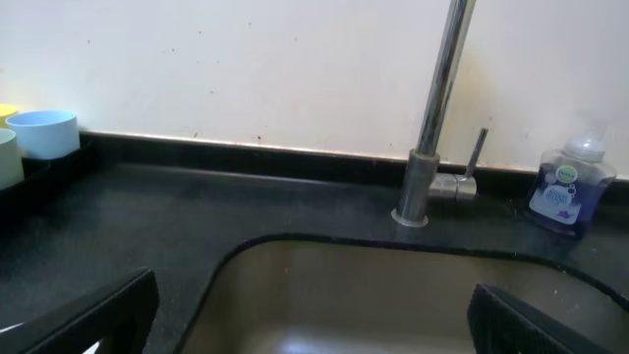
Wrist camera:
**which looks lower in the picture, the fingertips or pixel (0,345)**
pixel (0,345)

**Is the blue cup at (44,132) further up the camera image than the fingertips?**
yes

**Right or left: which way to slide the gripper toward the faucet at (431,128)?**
right

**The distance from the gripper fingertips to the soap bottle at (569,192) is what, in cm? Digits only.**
41.9

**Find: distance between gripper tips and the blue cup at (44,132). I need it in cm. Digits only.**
44.4

